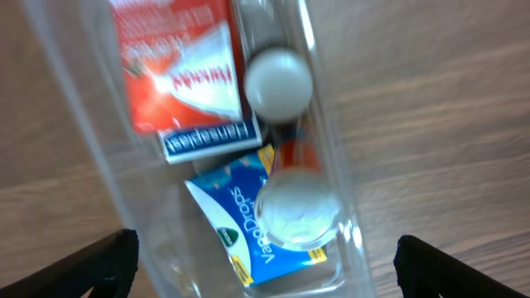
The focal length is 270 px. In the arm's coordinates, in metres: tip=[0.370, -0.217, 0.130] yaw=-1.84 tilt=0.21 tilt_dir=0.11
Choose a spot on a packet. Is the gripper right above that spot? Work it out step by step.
Packet: pixel (224, 189)
Where the gripper would land: (277, 157)
Error right in the picture ≈ -0.042 m
Error up in the picture ≈ -0.029 m
Picture right, in the arm's axes = (cos(yaw), sin(yaw)) = (cos(-1.84), sin(-1.84)) = (-0.266, -0.964)
Picture up, in the arm's axes = (-sin(yaw), cos(yaw)) = (0.964, -0.266)
Move = error right × picture right + error up × picture up = -0.042 × (-0.266, -0.964) + (-0.029) × (0.964, -0.266) = (-0.017, 0.048) m
Goal = tip + move = (0.370, -0.217) + (-0.017, 0.048) = (0.353, -0.169) m
Length of the move = √((-0.017)² + 0.048²) = 0.051 m
Lined up (within 0.02 m)? 0.051 ≥ 0.02, so no
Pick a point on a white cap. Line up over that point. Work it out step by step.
White cap: pixel (278, 79)
Where the gripper would land: (277, 157)
Error right in the picture ≈ 0.001 m
Error up in the picture ≈ 0.056 m
Picture right, in the arm's axes = (cos(yaw), sin(yaw)) = (cos(-1.84), sin(-1.84)) = (-0.266, -0.964)
Picture up, in the arm's axes = (-sin(yaw), cos(yaw)) = (0.964, -0.266)
Move = error right × picture right + error up × picture up = 0.001 × (-0.266, -0.964) + 0.056 × (0.964, -0.266) = (0.054, -0.016) m
Goal = tip + move = (0.370, -0.217) + (0.054, -0.016) = (0.424, -0.233) m
Length of the move = √(0.054² + (-0.016)²) = 0.056 m
Already lined up (within 0.02 m)? 0.056 ≥ 0.02, so no
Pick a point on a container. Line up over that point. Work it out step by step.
Container: pixel (183, 255)
Where the gripper would land: (277, 157)
Error right in the picture ≈ -0.097 m
Error up in the picture ≈ -0.120 m
Picture right, in the arm's axes = (cos(yaw), sin(yaw)) = (cos(-1.84), sin(-1.84)) = (-0.266, -0.964)
Picture up, in the arm's axes = (-sin(yaw), cos(yaw)) = (0.964, -0.266)
Move = error right × picture right + error up × picture up = -0.097 × (-0.266, -0.964) + (-0.120) × (0.964, -0.266) = (-0.090, 0.125) m
Goal = tip + move = (0.370, -0.217) + (-0.090, 0.125) = (0.280, -0.092) m
Length of the move = √((-0.090)² + 0.125²) = 0.154 m
Already lined up (within 0.02 m)? 0.154 ≥ 0.02, so no
